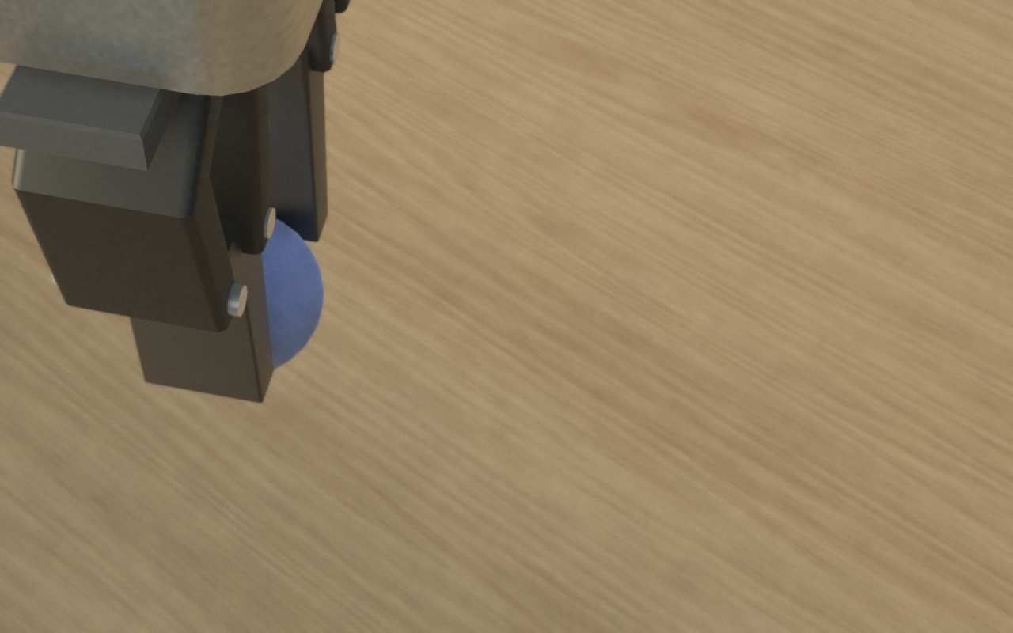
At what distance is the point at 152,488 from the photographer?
136.4 cm

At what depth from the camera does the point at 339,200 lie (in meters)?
1.62

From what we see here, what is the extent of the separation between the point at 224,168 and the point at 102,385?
1227 mm

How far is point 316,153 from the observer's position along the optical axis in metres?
0.30

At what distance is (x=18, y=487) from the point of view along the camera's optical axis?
1366 millimetres

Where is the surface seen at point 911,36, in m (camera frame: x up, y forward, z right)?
(0.279, 1.811, 0.404)

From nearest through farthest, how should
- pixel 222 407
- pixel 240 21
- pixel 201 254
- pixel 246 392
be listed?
pixel 240 21
pixel 201 254
pixel 246 392
pixel 222 407

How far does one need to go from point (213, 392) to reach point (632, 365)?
46.27 inches

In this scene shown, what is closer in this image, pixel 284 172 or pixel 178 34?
pixel 178 34

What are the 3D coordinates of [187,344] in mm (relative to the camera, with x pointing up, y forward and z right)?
(-4, 286, -50)

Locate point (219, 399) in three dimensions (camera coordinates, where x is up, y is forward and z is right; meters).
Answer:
(-0.066, 1.434, -0.227)

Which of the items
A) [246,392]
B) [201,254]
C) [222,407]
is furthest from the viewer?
[222,407]

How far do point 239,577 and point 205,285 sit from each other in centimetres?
108.6

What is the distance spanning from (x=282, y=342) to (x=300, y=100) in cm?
4.1

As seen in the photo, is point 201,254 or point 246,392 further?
point 246,392

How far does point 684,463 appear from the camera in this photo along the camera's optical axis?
1383mm

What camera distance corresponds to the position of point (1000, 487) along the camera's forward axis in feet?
4.48

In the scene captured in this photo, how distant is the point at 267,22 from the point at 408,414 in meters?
1.22

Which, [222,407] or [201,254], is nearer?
[201,254]

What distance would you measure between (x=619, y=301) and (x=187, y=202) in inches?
51.13

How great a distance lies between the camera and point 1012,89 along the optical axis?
68.69 inches

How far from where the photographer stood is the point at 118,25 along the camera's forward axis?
0.21 meters

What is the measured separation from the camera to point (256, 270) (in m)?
0.28
